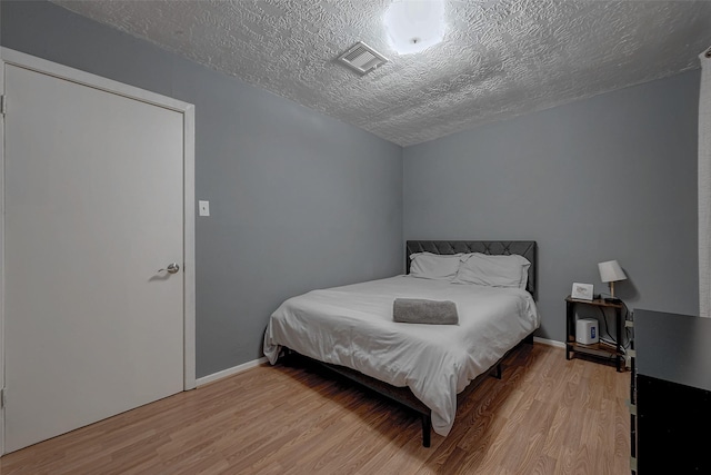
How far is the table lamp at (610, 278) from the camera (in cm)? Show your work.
Opposite edges: (598, 263), (616, 298)
Physical size: about 35.9 cm
Size in pixels = sqrt((616 - 598)^2 + (298 - 263)^2) = 39 px
Focal length: about 290 px
Depth = focal length * physical size / size in pixels = 290 * 35.9 / 39 = 266.9 cm
